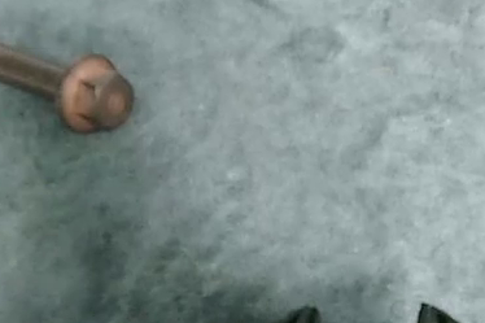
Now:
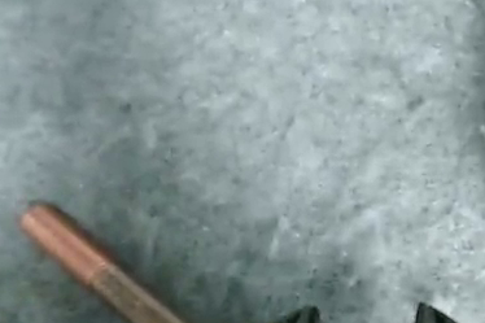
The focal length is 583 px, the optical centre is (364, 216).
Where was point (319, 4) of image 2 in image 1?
out of view
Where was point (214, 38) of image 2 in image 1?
out of view
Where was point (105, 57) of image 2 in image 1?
out of view
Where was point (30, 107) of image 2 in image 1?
out of view
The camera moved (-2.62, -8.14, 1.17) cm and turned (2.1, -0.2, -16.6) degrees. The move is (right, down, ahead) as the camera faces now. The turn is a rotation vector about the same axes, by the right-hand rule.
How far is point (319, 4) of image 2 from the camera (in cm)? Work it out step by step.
Match in image 1: out of view, so can't triangulate
Depth by eye ~ 17.3 cm
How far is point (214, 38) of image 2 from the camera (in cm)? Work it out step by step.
Match in image 1: out of view, so can't triangulate
Depth by eye ~ 16.8 cm
